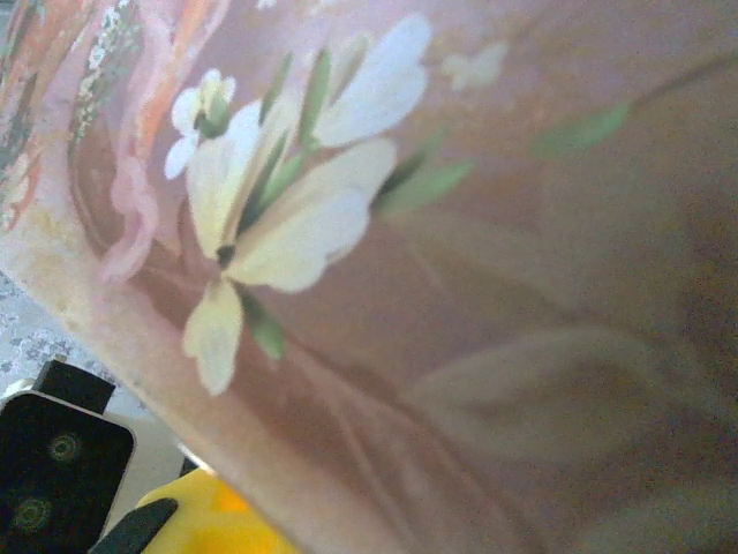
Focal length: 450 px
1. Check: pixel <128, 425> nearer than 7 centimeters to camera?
No.
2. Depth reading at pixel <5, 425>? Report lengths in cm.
The z-distance from the camera to pixel <5, 425> is 13.4 centimeters.
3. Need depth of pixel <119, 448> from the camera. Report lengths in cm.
The photo places pixel <119, 448> at a depth of 15.0 centimeters.
